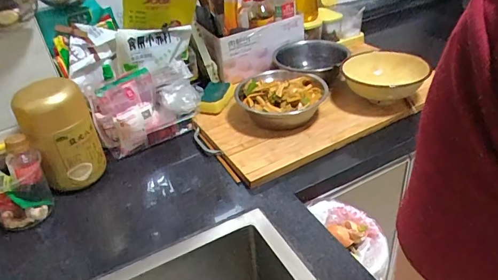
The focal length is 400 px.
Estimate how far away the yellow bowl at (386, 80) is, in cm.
88.4
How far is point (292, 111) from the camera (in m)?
0.819
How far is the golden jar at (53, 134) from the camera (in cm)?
70.7
